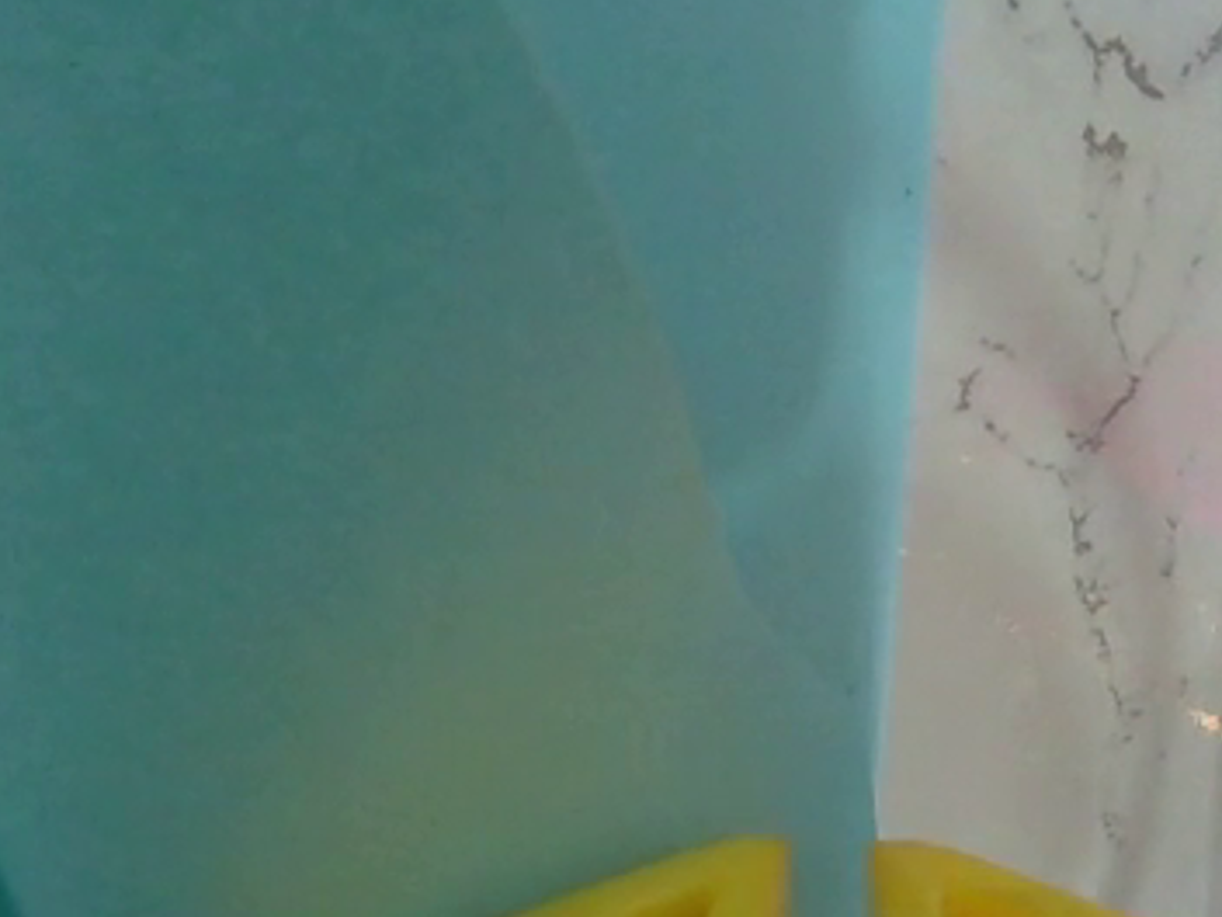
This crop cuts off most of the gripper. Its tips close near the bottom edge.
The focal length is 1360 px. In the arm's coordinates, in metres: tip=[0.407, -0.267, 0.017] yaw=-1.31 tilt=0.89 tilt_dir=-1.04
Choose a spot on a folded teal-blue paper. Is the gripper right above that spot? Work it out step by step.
Folded teal-blue paper: pixel (234, 356)
Where the gripper would land: (773, 882)
Gap right in the image ≈ -0.035 m
Gap up in the image ≈ 0.044 m
Image right, in the arm's axes = (cos(yaw), sin(yaw)) = (cos(-1.31), sin(-1.31)) = (0.258, -0.966)
Image up, in the arm's axes = (-sin(yaw), cos(yaw)) = (0.966, 0.258)
Move = gap right × image right + gap up × image up = -0.035 × (0.258, -0.966) + 0.044 × (0.966, 0.258) = (0.033, 0.045) m
New position = tip + move = (0.407, -0.267) + (0.033, 0.045) = (0.440, -0.222) m
Length of the move = √(0.033² + 0.045²) = 0.056 m
Lined up (within 0.02 m)? 0.056 ≥ 0.02, so no
